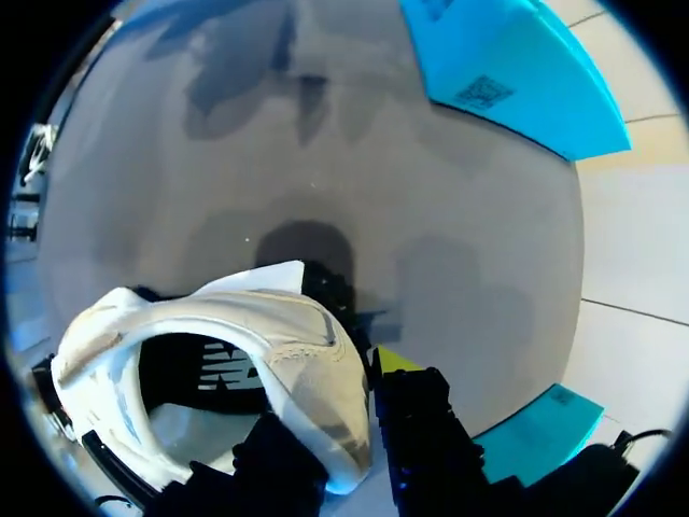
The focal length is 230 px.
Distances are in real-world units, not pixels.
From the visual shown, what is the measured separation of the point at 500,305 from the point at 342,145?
0.212 metres

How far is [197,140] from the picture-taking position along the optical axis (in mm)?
127

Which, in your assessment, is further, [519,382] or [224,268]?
[519,382]

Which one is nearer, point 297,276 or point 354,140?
point 297,276

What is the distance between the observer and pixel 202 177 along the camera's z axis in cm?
13.3

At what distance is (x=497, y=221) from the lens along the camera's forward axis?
0.628 ft

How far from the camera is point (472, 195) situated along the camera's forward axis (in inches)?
7.17

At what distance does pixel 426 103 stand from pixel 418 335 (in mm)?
210

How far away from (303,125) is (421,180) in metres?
0.103

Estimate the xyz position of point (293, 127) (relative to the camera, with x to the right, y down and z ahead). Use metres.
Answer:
(-0.050, -0.104, 0.144)

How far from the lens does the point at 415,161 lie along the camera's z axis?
167mm

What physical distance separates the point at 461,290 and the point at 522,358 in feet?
0.538

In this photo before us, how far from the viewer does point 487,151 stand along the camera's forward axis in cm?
18.3

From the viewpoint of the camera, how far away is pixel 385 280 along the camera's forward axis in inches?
6.72

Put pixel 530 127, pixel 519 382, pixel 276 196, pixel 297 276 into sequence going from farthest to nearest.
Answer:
pixel 519 382 > pixel 530 127 > pixel 276 196 > pixel 297 276

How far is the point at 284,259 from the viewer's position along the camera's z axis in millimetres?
153

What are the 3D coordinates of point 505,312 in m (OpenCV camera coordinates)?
(0.157, 0.052, 0.205)

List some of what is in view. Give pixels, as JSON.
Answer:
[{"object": "soft collar", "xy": [312, 362]}]
